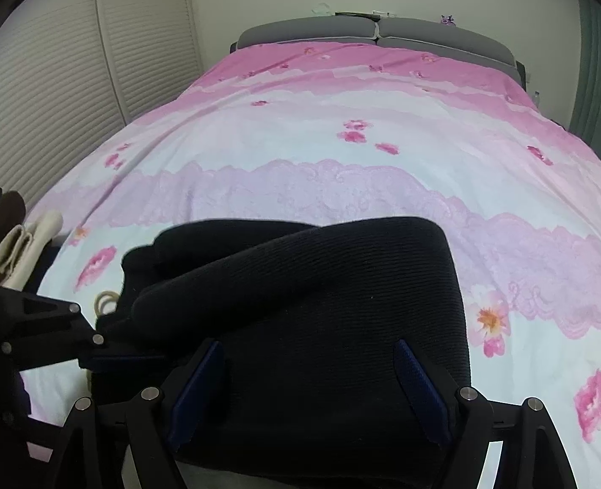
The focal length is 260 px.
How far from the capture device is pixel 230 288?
126 millimetres

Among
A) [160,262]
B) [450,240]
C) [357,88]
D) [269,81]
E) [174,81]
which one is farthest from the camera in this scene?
[174,81]

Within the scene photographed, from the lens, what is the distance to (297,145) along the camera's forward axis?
35.4 centimetres

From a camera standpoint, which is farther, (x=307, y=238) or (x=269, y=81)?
(x=269, y=81)

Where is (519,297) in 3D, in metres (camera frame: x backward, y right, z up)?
(-0.174, 0.205, -0.045)

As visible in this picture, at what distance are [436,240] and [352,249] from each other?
0.048 meters

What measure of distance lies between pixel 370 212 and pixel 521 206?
22.0cm

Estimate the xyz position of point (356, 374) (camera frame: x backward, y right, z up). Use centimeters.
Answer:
(-10.2, 2.4, -5.7)

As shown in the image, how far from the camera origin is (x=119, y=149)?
0.538 m

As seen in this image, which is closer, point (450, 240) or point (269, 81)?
point (450, 240)

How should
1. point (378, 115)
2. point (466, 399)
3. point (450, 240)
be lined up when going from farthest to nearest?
1. point (378, 115)
2. point (450, 240)
3. point (466, 399)

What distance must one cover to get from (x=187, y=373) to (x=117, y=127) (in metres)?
1.750

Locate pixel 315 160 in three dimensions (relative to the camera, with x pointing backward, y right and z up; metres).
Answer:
(-0.318, 0.018, 0.107)

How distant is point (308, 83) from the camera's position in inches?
26.40

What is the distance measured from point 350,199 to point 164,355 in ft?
0.712

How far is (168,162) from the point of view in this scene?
0.402 metres

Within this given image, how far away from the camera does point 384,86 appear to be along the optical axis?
57.7 cm

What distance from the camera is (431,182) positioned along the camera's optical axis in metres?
0.275

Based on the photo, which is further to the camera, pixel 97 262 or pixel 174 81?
pixel 174 81

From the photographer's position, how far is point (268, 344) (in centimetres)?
11.9

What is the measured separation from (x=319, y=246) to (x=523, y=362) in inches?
7.72

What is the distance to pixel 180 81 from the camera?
1563 millimetres

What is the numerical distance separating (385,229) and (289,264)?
0.172 ft
